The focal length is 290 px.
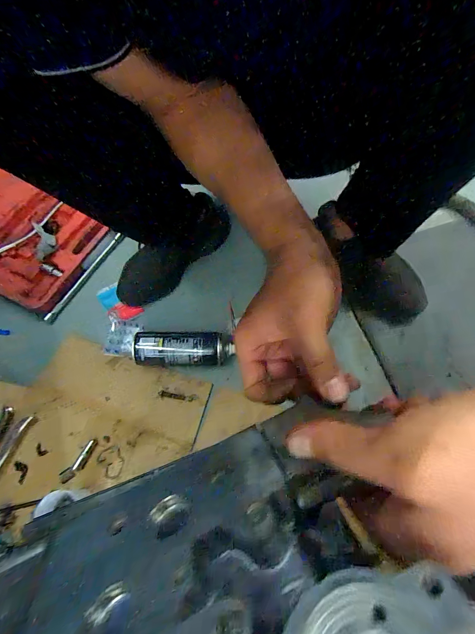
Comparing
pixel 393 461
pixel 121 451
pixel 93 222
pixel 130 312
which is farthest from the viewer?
pixel 93 222

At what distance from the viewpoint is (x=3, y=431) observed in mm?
467

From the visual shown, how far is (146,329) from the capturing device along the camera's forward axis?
0.57 m

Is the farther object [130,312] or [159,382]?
[130,312]

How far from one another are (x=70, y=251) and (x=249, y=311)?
60.9cm

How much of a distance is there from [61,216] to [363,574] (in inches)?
33.42

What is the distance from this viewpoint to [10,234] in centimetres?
72.4

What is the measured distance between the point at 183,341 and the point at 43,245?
1.492ft

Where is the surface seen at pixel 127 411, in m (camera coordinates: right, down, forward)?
(-0.201, 0.175, 0.526)

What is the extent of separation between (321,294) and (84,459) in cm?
48.4

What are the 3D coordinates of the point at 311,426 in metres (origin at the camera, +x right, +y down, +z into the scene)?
(0.040, 0.059, 0.154)

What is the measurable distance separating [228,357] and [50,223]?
1.836 feet

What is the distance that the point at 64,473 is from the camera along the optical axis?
0.48 meters

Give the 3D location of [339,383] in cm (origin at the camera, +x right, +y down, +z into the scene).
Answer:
(7.1, 4.7, 20.1)

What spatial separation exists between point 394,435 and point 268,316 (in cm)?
13.6

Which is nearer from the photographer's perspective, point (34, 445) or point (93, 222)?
point (34, 445)

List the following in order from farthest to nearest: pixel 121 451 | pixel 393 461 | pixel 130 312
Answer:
pixel 130 312
pixel 121 451
pixel 393 461

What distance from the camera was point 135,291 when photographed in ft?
1.97

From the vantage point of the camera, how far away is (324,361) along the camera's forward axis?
0.21 meters

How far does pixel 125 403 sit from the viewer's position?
1.748 feet

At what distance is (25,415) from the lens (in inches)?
20.19

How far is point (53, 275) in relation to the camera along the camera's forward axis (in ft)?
2.17
